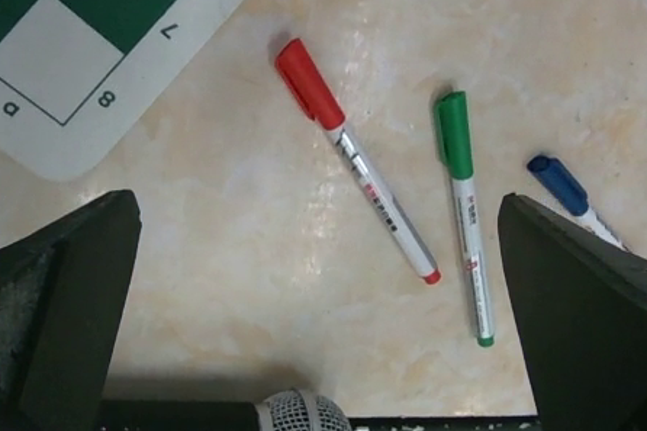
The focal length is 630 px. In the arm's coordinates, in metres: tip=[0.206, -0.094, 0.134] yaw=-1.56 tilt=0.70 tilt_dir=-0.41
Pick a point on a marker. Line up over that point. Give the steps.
Marker: at (296, 67)
Spot straight below the gripper: (218, 107)
Offset right in the image ≈ 0.031 m
Offset up in the image ≈ 0.017 m
Image right, in the arm's axes = (cos(yaw), sin(yaw)) = (cos(-1.56), sin(-1.56)) = (0.011, -1.000)
Image up, in the arm's axes = (-sin(yaw), cos(yaw)) = (1.000, 0.011)
Move = offset right * image right + offset up * image up = 0.031 * (0.011, -1.000) + 0.017 * (1.000, 0.011) = (0.017, -0.031) m
New position = tip + move = (0.206, -0.094) + (0.017, -0.031) = (0.223, -0.125) m
Distance to move = sqrt(0.017^2 + (-0.031)^2) = 0.035 m
Lined up to begin with (within 0.02 m)? 0.035 >= 0.02, so no
